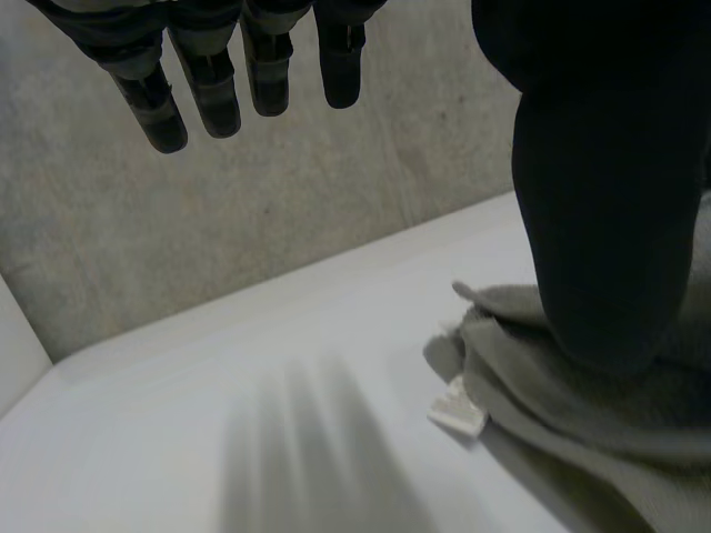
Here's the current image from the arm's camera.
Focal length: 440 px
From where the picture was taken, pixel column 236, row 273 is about 0.658 metres away.
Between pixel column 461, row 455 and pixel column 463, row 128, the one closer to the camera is pixel column 461, row 455.
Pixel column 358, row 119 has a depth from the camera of 0.652 metres.
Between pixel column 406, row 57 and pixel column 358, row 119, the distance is 0.117 metres.
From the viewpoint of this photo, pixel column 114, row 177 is 0.590 metres away.
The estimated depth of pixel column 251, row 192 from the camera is 0.638 metres.
